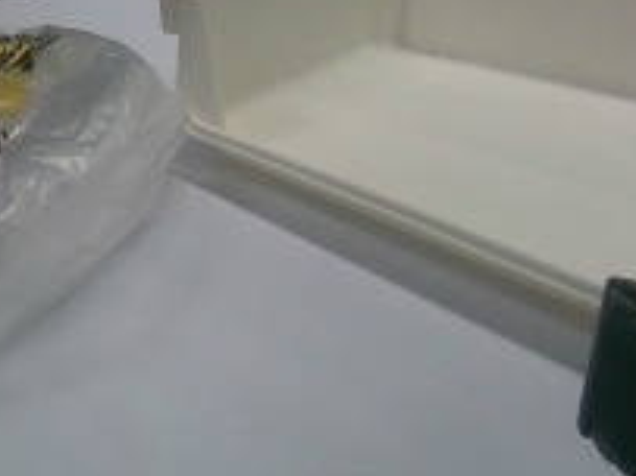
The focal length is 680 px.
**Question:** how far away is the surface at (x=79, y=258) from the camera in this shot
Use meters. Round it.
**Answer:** Approx. 0.23 metres

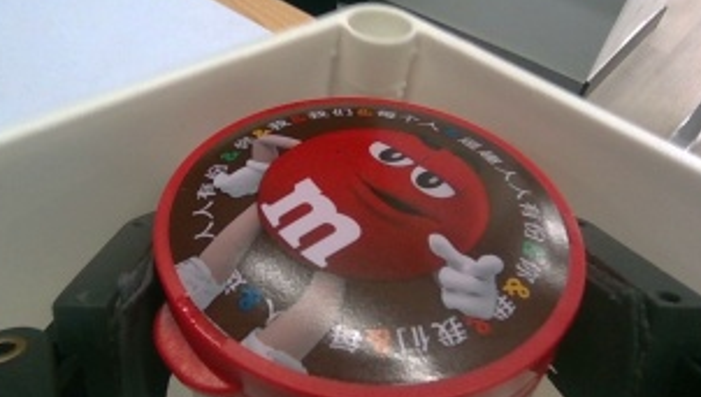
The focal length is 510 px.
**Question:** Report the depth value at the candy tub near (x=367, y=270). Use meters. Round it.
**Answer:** Approx. 0.06 metres

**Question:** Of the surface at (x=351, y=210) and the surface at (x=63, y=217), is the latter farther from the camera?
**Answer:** Yes

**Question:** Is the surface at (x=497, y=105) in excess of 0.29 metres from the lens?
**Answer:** No

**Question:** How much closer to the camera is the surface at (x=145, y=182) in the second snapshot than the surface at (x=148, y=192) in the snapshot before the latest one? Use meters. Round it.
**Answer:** 0.17 metres

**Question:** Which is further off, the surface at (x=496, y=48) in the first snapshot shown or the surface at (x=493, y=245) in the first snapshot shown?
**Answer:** The surface at (x=496, y=48) in the first snapshot shown

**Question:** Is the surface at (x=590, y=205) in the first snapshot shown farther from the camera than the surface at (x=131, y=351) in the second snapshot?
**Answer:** Yes

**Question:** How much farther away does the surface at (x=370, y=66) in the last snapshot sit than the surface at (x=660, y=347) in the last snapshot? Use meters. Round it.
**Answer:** Approx. 0.06 metres

